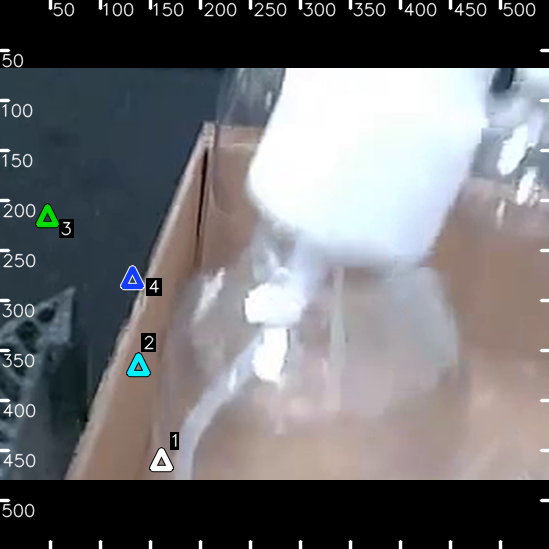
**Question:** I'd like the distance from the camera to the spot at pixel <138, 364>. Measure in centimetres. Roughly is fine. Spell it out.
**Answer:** Seventeen centimetres.

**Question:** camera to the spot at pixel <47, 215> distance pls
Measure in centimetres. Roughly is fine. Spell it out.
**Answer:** Twenty-six centimetres.

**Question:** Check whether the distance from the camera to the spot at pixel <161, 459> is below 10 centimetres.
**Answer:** No.

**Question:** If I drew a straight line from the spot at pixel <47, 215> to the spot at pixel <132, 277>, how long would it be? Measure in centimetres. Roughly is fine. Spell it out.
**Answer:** Four centimetres.

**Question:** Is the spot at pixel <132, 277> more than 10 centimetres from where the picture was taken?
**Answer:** Yes.

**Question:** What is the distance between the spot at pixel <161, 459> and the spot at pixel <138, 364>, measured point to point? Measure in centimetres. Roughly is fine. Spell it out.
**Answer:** Four centimetres.

